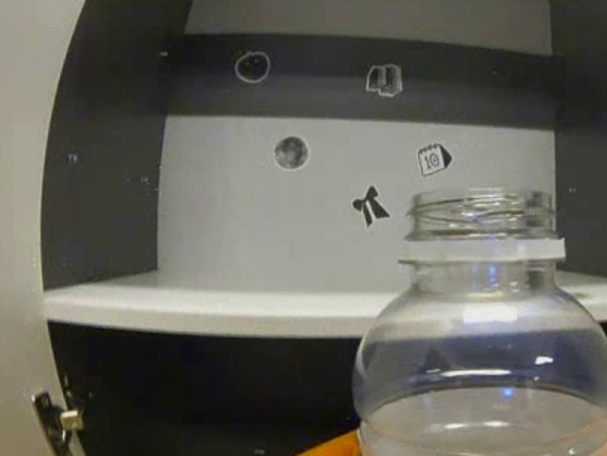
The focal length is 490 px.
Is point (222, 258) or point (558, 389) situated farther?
point (222, 258)

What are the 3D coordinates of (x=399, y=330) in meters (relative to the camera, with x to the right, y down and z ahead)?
(0.020, 0.026, 0.105)

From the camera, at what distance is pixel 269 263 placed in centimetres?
55.8

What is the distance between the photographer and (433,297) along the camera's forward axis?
103 millimetres

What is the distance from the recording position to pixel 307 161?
55.2 centimetres

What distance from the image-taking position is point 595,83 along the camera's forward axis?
1.378ft

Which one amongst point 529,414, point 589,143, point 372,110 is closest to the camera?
point 529,414

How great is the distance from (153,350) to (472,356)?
491 millimetres

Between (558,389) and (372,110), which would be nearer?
(558,389)

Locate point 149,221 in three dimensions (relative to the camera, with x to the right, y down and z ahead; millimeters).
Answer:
(-178, -7, 527)

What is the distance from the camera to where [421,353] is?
0.323 ft

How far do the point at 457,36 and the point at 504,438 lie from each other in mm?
577

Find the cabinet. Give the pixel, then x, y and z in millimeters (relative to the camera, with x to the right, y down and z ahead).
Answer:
(373, 117), at (77, -144, 547)

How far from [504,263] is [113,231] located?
404 mm

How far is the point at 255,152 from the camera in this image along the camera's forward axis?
55.5 cm

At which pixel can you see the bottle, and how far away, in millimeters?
(486, 447), 84 millimeters

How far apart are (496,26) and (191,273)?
510 millimetres

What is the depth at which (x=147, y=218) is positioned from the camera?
0.523m

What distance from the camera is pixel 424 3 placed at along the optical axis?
54.5 centimetres
